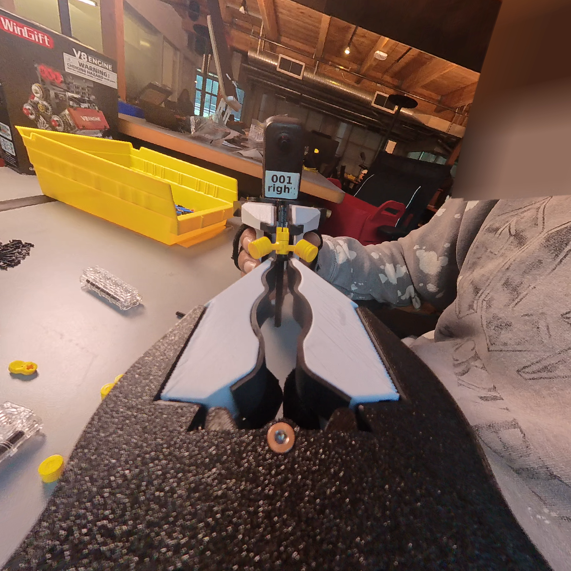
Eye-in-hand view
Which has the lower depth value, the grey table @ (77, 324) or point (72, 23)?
I'd say the grey table @ (77, 324).
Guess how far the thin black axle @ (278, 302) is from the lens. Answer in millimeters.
About 165 millimeters from the camera.
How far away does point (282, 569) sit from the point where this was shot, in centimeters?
3.7 centimeters, roughly.
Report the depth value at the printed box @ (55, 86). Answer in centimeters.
Roughly 45.9 centimeters from the viewpoint.
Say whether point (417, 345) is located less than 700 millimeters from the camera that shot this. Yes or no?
yes
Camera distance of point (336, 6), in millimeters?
Roughly 2929 millimeters.
